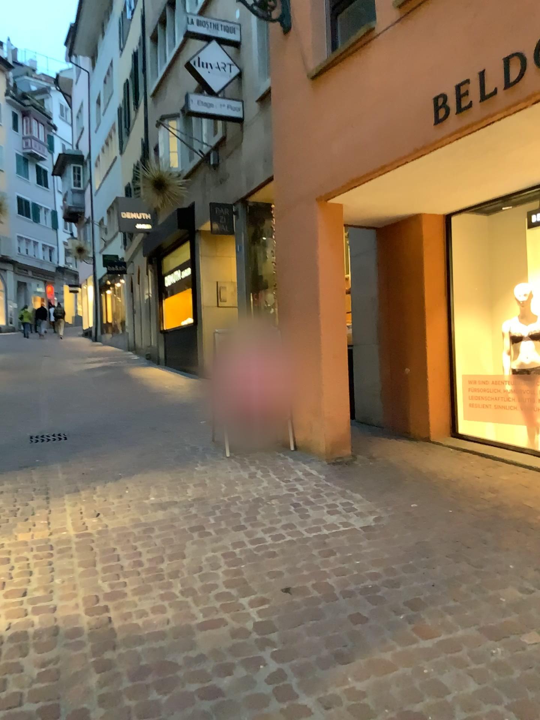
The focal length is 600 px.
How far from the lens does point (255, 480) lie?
14.5ft

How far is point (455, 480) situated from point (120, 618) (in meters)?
2.63

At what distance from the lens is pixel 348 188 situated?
4.65 meters

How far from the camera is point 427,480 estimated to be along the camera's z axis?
4.28m

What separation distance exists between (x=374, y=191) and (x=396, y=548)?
276 cm

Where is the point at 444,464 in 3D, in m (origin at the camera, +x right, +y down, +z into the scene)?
(1.38, 0.88, 4.68)

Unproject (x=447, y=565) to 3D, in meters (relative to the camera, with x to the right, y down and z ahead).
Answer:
(0.88, 1.05, 2.95)

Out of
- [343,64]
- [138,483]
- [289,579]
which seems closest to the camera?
[289,579]

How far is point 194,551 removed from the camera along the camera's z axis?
10.4ft

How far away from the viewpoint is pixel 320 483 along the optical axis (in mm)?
4320

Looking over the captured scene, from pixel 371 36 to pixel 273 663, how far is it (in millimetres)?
4106

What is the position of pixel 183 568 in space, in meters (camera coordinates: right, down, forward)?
(-0.43, 1.07, 2.96)

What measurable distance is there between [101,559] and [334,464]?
7.46 ft

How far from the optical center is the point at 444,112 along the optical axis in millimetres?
3680

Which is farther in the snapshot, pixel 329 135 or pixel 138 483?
pixel 329 135

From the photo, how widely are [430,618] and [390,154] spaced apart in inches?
120

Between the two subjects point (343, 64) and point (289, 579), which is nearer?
point (289, 579)

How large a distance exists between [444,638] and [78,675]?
137cm

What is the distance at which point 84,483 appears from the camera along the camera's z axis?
439 cm

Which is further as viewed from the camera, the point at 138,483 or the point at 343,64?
the point at 343,64

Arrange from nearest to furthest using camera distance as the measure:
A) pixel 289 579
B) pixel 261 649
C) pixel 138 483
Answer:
pixel 261 649 → pixel 289 579 → pixel 138 483

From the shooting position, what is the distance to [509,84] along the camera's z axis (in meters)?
3.30

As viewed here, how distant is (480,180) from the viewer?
434 cm
